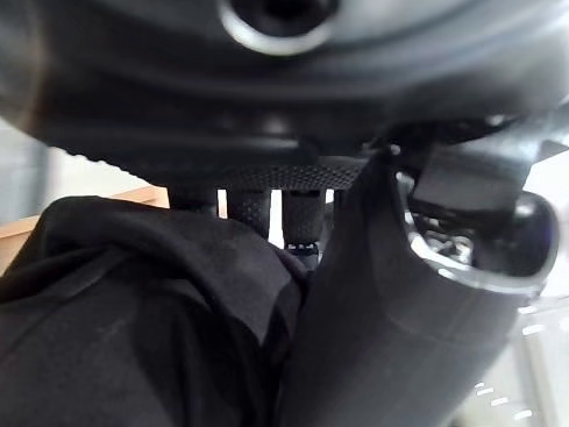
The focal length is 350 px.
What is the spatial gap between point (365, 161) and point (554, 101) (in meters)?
0.034

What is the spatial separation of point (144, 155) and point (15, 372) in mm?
66

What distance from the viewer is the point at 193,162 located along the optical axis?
8.5 centimetres

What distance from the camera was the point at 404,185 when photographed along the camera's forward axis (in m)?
0.074

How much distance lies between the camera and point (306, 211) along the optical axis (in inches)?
5.11

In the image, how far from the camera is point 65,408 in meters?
0.081

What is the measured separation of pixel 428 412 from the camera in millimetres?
81

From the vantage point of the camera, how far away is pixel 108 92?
64 mm

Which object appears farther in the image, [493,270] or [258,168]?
[258,168]

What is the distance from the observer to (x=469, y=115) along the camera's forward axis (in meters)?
0.068

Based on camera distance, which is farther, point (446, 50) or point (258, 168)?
point (258, 168)

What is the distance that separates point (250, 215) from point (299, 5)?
84 millimetres

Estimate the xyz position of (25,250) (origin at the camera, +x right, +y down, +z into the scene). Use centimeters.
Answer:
(-7.6, 1.1, 10.2)

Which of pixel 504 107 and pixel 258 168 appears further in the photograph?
pixel 258 168

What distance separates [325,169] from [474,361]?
5.6cm

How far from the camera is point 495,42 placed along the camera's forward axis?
0.057 meters

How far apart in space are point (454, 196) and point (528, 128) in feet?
0.056

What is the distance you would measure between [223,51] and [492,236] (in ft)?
0.200

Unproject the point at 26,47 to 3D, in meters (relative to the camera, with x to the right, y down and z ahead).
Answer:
(-0.041, -0.026, 0.058)

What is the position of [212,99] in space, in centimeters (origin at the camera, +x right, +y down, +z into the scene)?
(-1.3, -2.1, 6.7)

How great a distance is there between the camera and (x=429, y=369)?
0.073 meters
